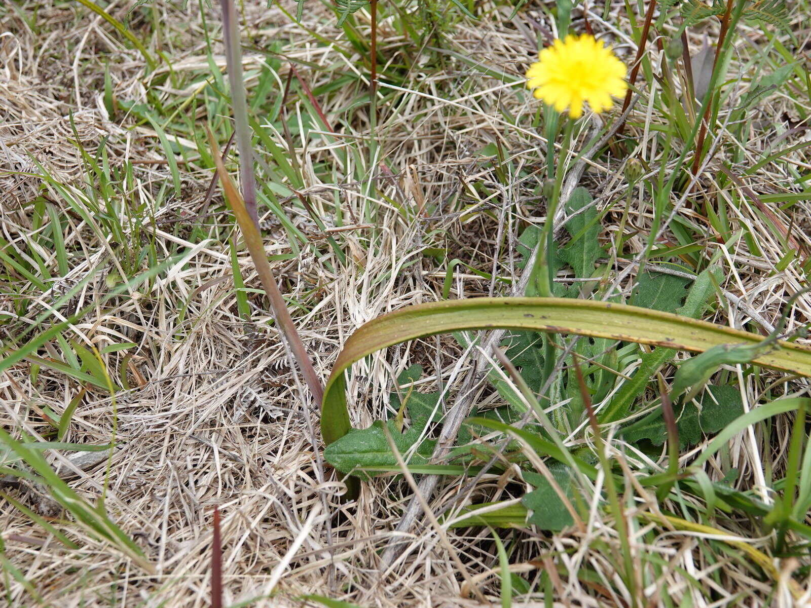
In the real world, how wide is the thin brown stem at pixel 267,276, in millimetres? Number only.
4
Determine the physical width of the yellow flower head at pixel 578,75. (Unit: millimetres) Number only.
26
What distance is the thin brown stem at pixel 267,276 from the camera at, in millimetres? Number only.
268
